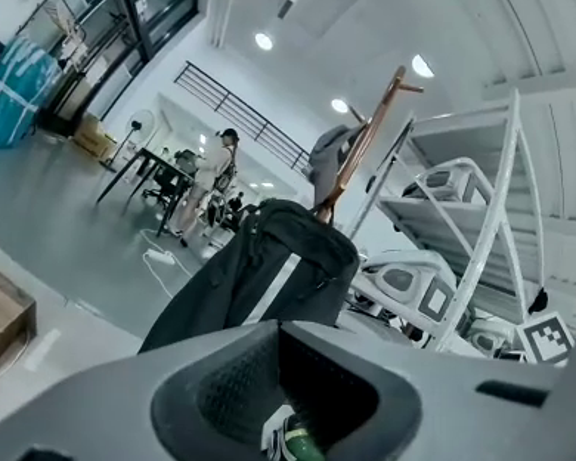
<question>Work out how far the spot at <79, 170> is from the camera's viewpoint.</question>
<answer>2.088 metres</answer>
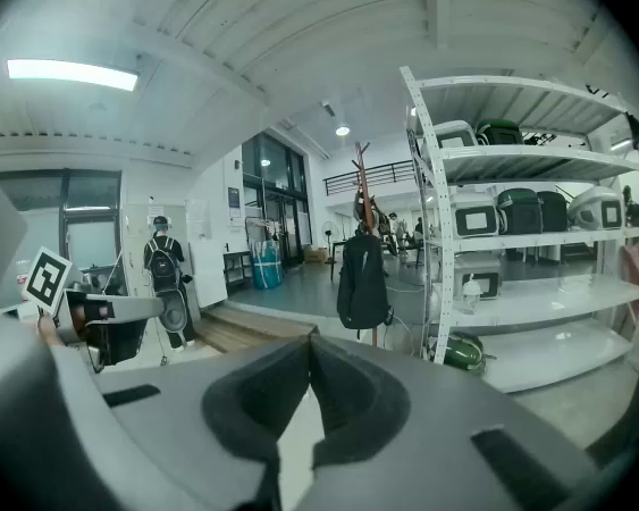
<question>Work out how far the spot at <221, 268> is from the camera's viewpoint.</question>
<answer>2.563 metres</answer>
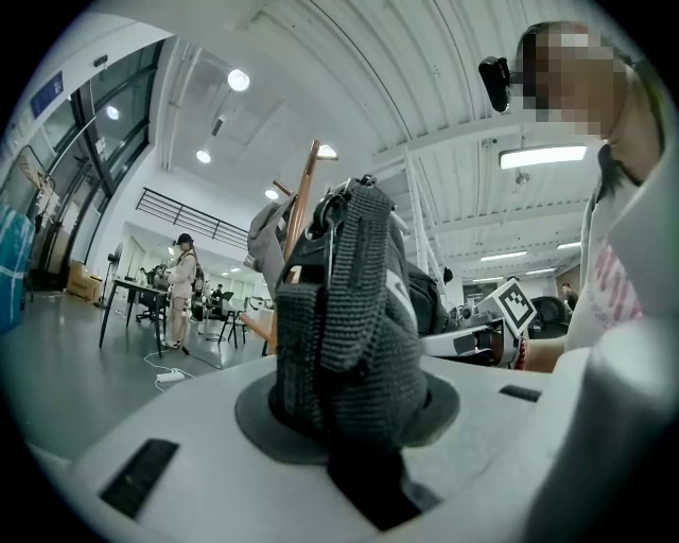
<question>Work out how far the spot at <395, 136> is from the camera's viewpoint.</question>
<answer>1.398 metres</answer>
